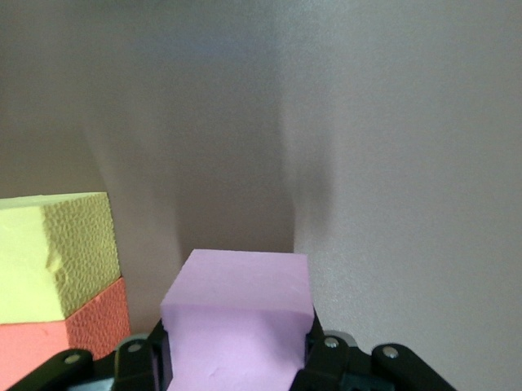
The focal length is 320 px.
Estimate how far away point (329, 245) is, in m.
0.20
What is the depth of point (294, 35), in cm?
18.6
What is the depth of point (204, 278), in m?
0.14
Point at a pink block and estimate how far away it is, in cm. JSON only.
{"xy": [238, 307], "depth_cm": 12.0}
